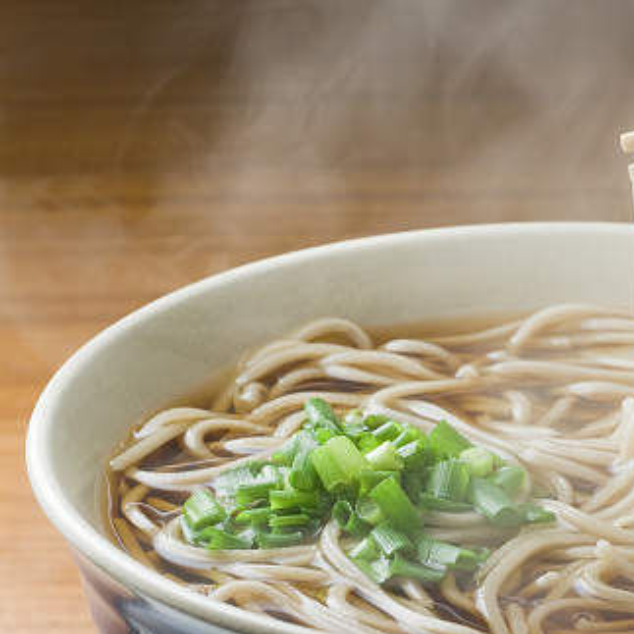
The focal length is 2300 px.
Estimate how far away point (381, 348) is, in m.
0.482
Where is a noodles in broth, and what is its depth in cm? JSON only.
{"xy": [621, 452], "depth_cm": 43.8}
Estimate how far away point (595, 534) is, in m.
0.404
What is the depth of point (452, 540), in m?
0.397
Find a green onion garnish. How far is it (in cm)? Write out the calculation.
Pixel: (362, 493)
Endpoints: (185, 501), (550, 513)
Apparent span = √((550 - 185)² + (513 - 501)²) = 365 px
True span ≈ 6.4 cm
Depth = focal length × true span / apparent span = 2300 × 6.4 / 365 = 40.3 cm
